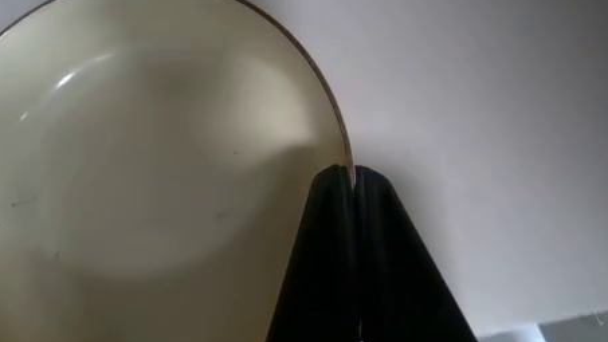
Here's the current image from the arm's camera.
- How far is the spot at [505, 71] from me, looking through this camera (mm)? Tell me briefly.
- The camera sees the spot at [505, 71] at a depth of 167 millimeters.
- Give me the direct distance from the spot at [505, 71] to the smaller bowl near [118, 192]. [mm] Tell me briefly.
- The spot at [505, 71] and the smaller bowl near [118, 192] are 153 millimeters apart.
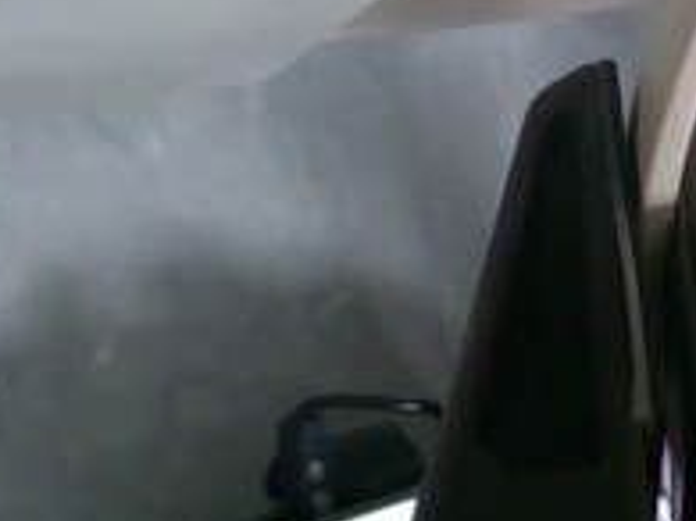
- How far is the spot at [201, 223] from me, looking through this camera (mm)? Tell me briefly.
- The camera sees the spot at [201, 223] at a depth of 791 millimeters.
- Give me the direct distance from the spot at [526, 76] to the spot at [451, 151]. [mm] Tell me briefly.
- The spot at [526, 76] and the spot at [451, 151] are 90 millimeters apart.
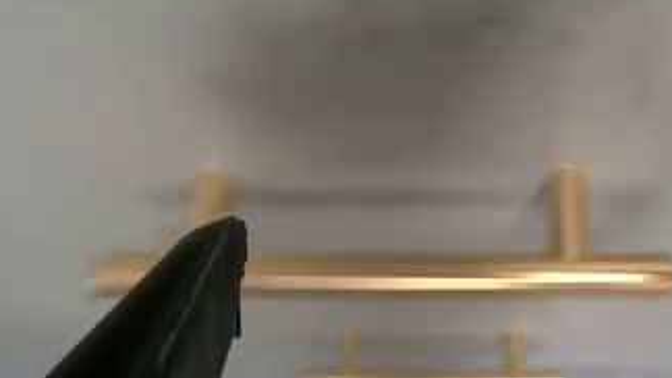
- How far is the spot at [100, 190] from me, looking through this camera (mm)? Tell me briefly.
- The camera sees the spot at [100, 190] at a depth of 235 millimeters.
- Give me the direct distance from the spot at [100, 190] to the spot at [212, 190]. [mm] Tell me briefly.
- The spot at [100, 190] and the spot at [212, 190] are 38 millimeters apart.
